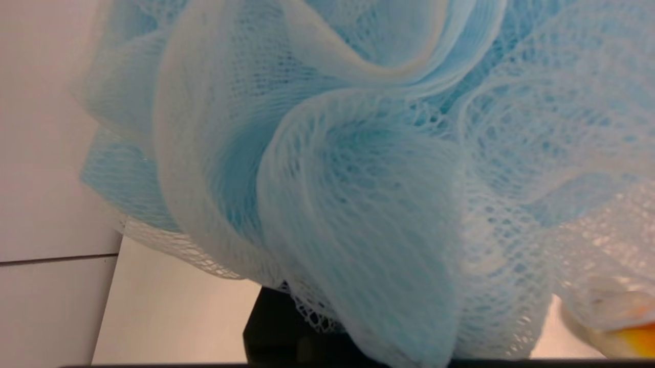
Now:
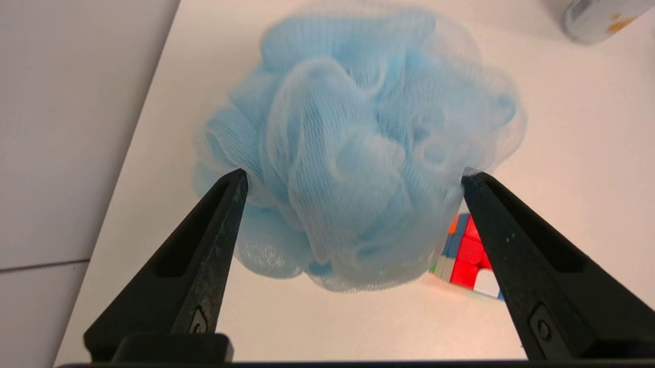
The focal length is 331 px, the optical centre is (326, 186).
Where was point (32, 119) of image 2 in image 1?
[62, 124]
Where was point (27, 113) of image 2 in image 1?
[58, 119]
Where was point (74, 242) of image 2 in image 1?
[104, 237]
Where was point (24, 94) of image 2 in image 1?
[55, 103]
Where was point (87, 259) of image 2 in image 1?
[115, 254]
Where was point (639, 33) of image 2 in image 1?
out of view
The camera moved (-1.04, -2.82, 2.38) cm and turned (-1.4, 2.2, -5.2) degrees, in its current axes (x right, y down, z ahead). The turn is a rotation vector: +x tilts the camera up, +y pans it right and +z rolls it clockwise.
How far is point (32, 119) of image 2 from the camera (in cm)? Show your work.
In image 1: (62, 124)
Lens distortion: small
Corrected for the turn = (62, 124) rotated by (1.4, -2.2, 5.2) degrees = (46, 88)
Disparity in y = 88 − 119 = -31 px
Pixels from centre = 88 − 186 = -98 px
Depth = (focal length × move down − pixels from centre × move ahead) ÷ disparity = (331 × (-2.82) − (-98) × 2.38) ÷ (-31) = (-933.42 − (-233.24)) ÷ (-31) = -700.18 ÷ (-31) = 22.6 cm
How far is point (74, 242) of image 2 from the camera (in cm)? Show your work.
In image 1: (104, 237)
Lens distortion: small
Corrected for the turn = (104, 237) rotated by (1.4, -2.2, 5.2) degrees = (82, 209)
Disparity in y = 209 − 242 = -33 px
Pixels from centre = 209 − 186 = 23 px
Depth = (focal length × move down − pixels from centre × move ahead) ÷ disparity = (331 × (-2.82) − 23 × 2.38) ÷ (-33) = (-933.42 − 54.74) ÷ (-33) = -988.16 ÷ (-33) = 29.9 cm
